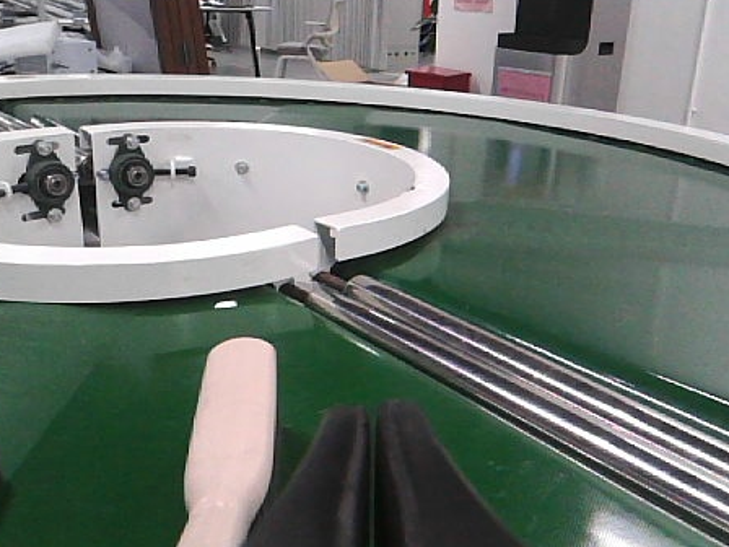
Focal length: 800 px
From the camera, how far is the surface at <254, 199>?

About 117.5 cm.

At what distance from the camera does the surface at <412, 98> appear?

About 165.1 cm.

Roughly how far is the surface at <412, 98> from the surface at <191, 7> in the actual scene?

About 74.4 cm.

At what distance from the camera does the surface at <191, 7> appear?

About 205.2 cm.

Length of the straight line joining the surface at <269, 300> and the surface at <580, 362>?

About 24.8 cm.

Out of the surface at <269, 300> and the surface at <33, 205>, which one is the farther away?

The surface at <33, 205>.

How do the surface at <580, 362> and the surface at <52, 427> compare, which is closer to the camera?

The surface at <52, 427>.

